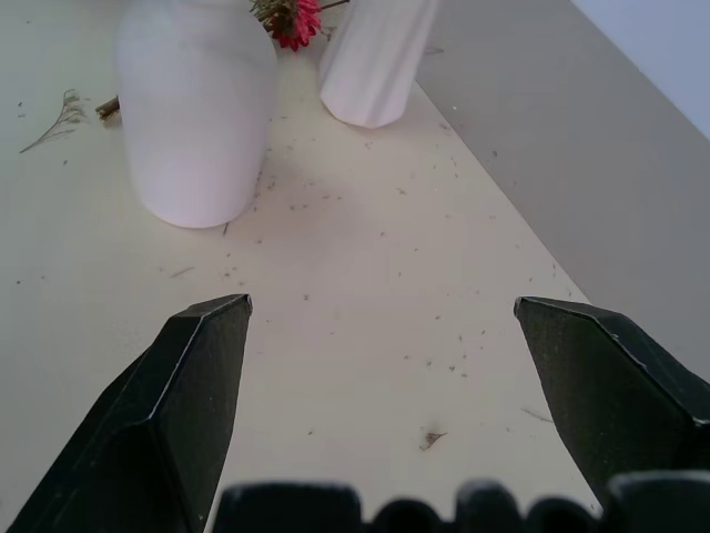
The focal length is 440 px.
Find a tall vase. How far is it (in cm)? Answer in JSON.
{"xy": [195, 60], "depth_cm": 18.9}
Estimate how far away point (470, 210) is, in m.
0.383
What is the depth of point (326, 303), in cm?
29.0
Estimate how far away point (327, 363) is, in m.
0.270
